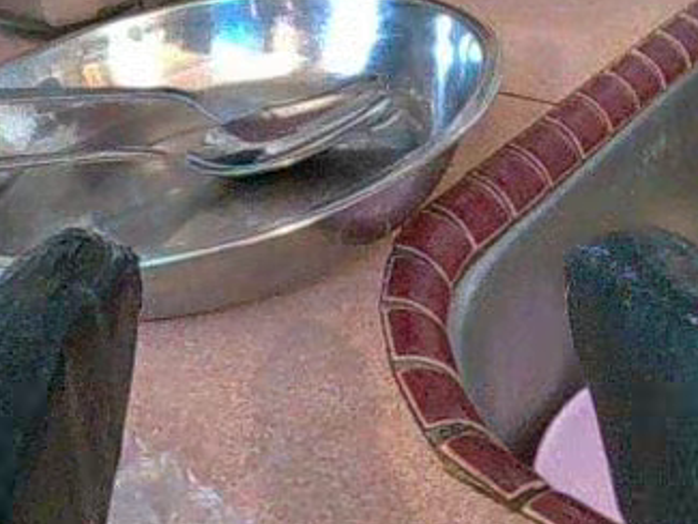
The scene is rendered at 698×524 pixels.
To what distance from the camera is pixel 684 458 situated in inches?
3.10

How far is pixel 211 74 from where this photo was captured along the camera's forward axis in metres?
0.306

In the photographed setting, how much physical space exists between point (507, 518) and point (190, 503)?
0.057 meters

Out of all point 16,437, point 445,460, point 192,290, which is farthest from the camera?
point 192,290

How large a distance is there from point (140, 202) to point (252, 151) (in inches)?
1.52

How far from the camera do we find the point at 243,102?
301mm

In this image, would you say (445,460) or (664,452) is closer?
(664,452)

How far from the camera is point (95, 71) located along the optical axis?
302 mm

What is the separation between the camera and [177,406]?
0.604ft

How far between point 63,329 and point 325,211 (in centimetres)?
11.6

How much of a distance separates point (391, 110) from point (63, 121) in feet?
0.374

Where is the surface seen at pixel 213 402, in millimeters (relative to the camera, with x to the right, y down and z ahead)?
(-29, 30, 184)

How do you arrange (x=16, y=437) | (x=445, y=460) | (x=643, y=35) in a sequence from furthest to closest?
(x=643, y=35) → (x=445, y=460) → (x=16, y=437)

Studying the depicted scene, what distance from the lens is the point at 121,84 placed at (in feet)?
0.992

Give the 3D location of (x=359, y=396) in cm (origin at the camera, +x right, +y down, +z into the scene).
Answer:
(0.2, 2.7, 18.2)

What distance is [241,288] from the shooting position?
0.662 feet

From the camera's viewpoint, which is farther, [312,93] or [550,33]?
[550,33]

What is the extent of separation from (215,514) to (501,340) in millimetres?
112

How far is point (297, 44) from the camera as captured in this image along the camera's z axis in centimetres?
29.8

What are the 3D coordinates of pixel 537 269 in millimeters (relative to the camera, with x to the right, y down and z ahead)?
(55, 2, 261)

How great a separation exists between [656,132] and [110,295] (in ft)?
0.839

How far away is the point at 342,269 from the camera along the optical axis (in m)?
0.220

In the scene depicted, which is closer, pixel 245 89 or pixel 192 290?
pixel 192 290
